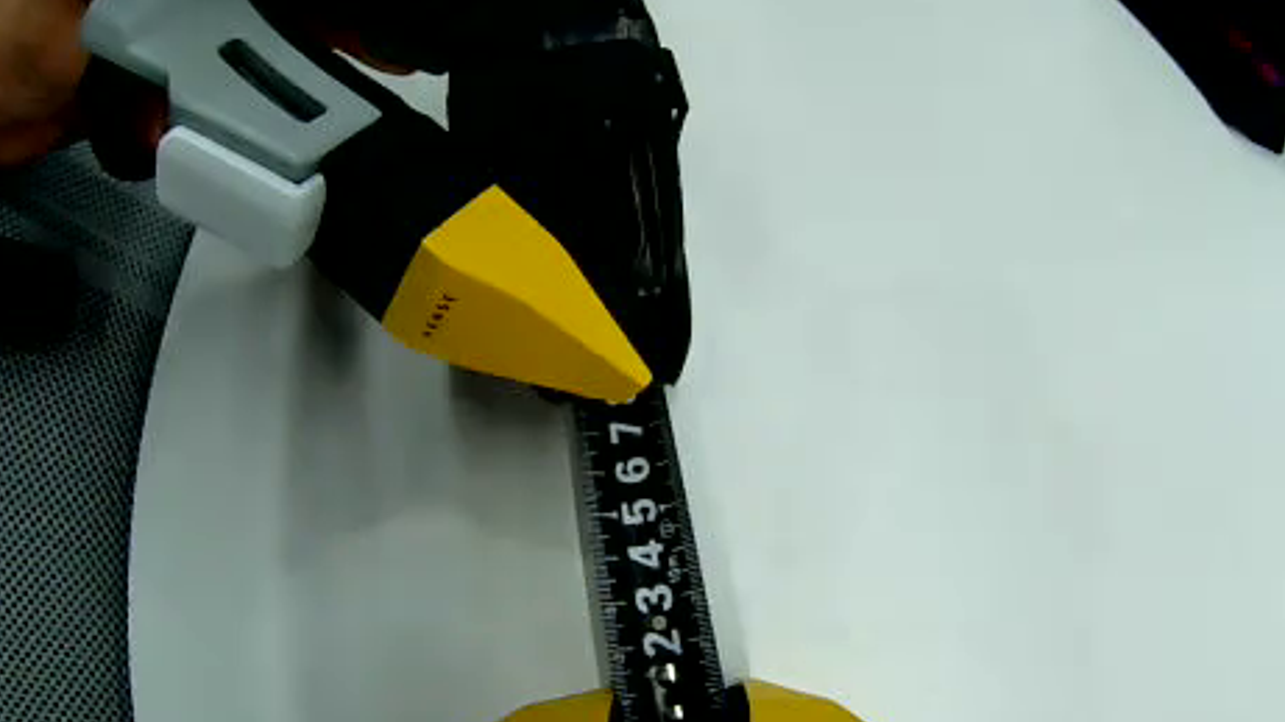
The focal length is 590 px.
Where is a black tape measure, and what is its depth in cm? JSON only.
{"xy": [645, 564], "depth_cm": 11.8}
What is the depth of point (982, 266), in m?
0.172
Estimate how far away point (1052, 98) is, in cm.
21.0
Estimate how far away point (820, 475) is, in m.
0.146
